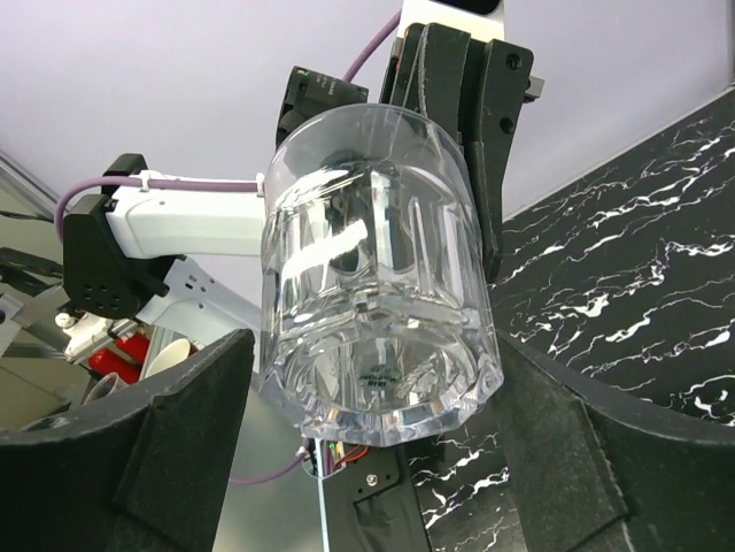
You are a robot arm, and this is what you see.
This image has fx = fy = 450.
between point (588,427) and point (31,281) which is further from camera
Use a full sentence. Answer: From the camera's viewpoint, the farther of point (588,427) and point (31,281) is point (31,281).
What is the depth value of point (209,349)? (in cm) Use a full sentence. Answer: Point (209,349) appears at a camera distance of 12.5 cm.
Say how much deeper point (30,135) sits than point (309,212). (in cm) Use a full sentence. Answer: In this image, point (30,135) is behind point (309,212) by roughly 48.9 cm.
